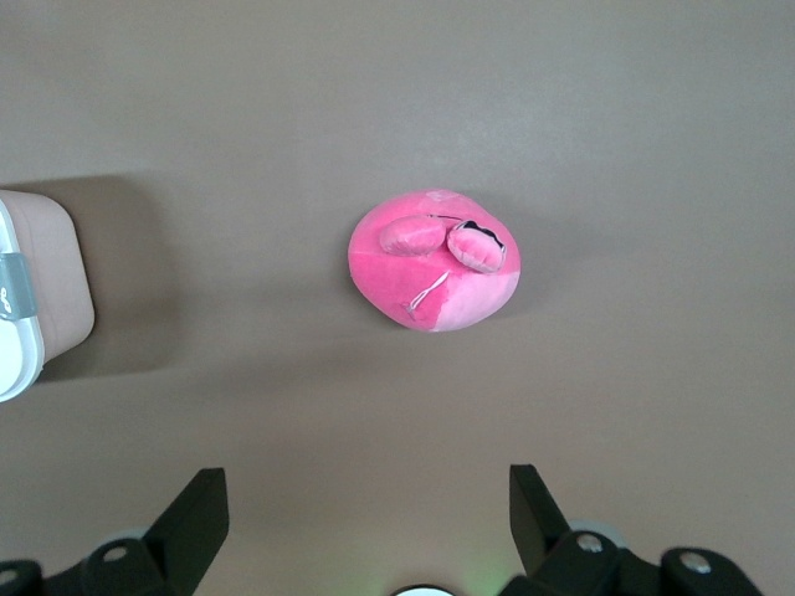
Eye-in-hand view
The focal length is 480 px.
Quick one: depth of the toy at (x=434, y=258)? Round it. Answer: 46 cm
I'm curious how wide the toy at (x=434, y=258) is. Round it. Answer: 17 cm
